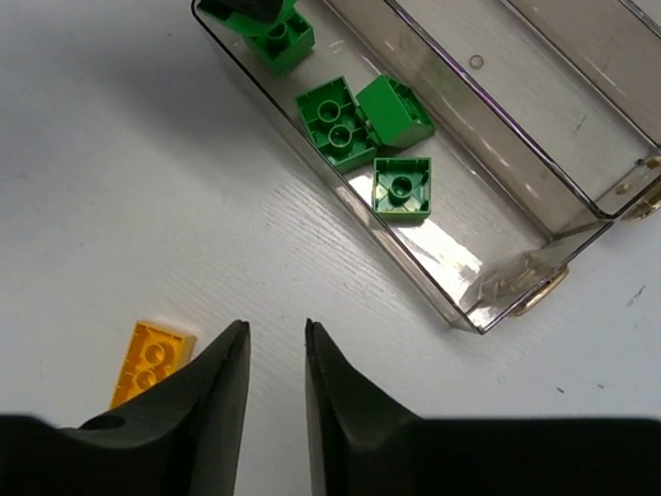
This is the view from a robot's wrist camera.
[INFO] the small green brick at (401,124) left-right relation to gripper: right
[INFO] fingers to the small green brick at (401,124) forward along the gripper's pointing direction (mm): 146
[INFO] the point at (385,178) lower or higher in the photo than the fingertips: higher
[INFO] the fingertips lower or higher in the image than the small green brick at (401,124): lower
